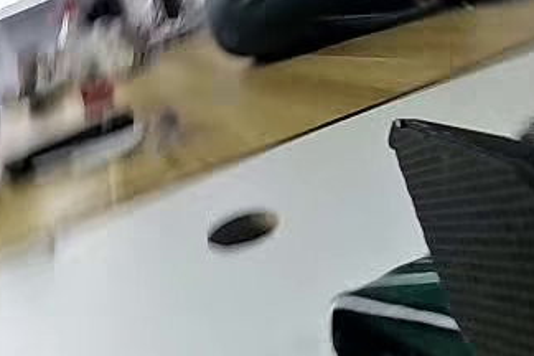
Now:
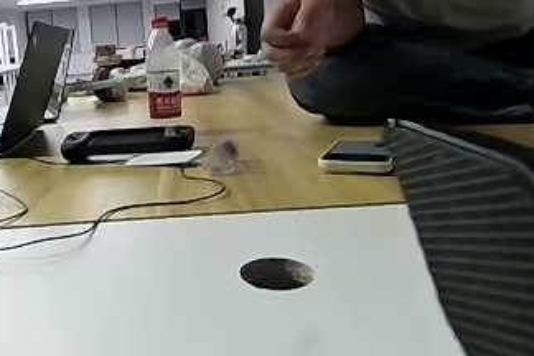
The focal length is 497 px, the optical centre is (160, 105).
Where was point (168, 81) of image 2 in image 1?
[95, 66]
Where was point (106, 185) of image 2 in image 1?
[56, 189]
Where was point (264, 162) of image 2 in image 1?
[206, 121]
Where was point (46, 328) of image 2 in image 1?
out of view
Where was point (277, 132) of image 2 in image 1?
[213, 87]
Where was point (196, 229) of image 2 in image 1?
[156, 208]
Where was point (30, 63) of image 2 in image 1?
out of view
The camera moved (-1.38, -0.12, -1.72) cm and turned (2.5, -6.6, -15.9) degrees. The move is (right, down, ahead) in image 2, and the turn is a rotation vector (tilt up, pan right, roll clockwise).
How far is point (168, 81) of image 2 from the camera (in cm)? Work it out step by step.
Same point in image 1: (95, 66)
Lens distortion: small
With the camera's turn undone = (95, 66) rotated by (-2.5, 6.6, 15.9) degrees = (162, 79)
Parallax in x = 162 − 168 = -6 px, too small to triangulate
Estimated depth ≈ 90.7 cm
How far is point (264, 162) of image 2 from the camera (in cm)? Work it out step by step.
Same point in image 1: (206, 121)
Lens distortion: small
With the camera's turn undone = (206, 121) rotated by (-2.5, 6.6, 15.9) degrees = (255, 163)
Parallax in x = 255 − 264 = -9 px, too small to triangulate
Estimated depth ≈ 66.5 cm
